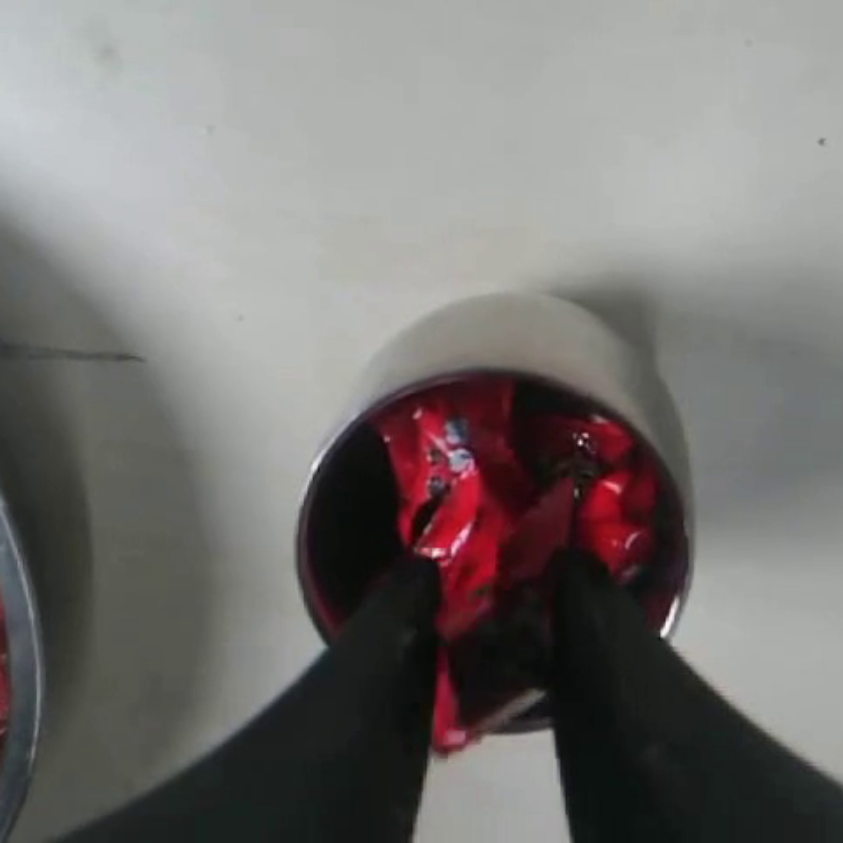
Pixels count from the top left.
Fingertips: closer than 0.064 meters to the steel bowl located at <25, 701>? No
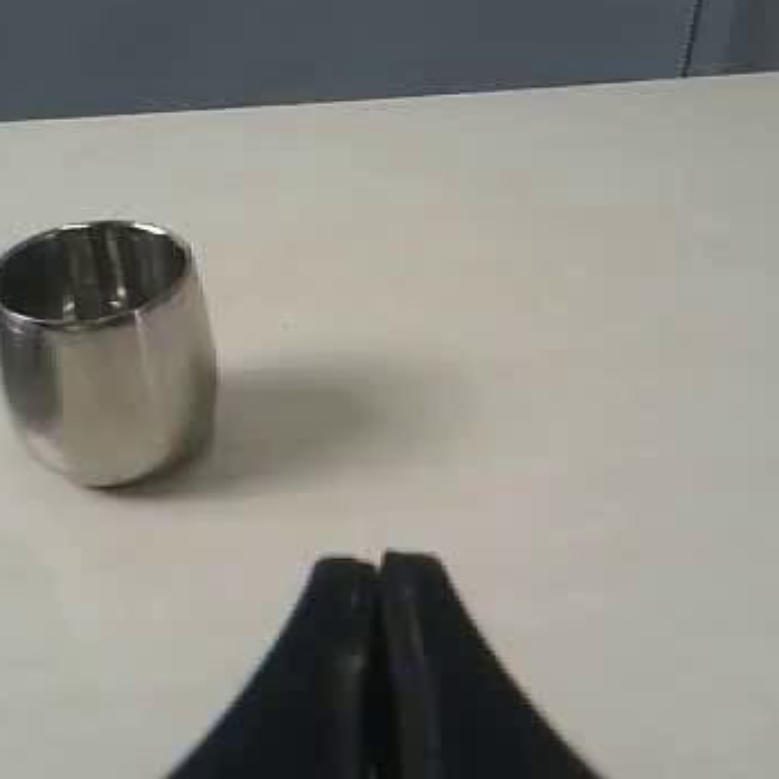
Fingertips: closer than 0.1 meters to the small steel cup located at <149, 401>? No
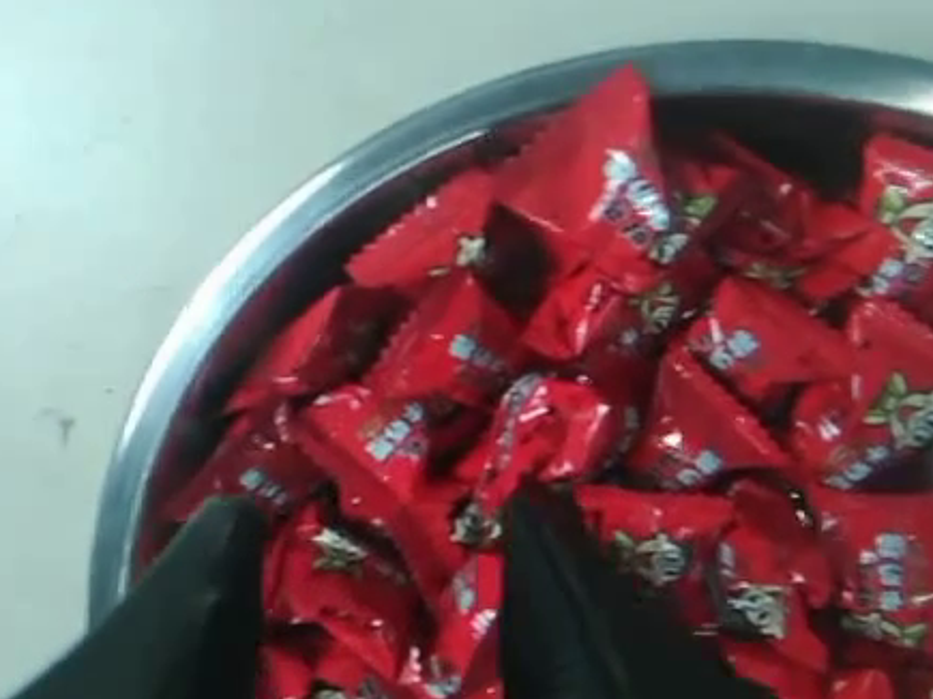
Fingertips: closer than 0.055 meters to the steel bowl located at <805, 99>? No
